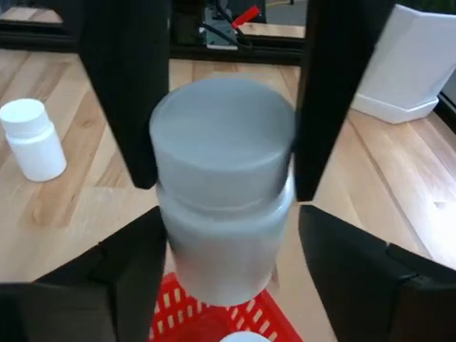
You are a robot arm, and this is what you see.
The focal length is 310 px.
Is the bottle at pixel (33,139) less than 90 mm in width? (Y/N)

Y

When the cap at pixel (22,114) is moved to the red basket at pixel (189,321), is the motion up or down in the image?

down

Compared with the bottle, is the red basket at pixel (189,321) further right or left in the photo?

right

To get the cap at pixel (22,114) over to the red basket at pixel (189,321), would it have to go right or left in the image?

right

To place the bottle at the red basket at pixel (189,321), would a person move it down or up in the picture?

down

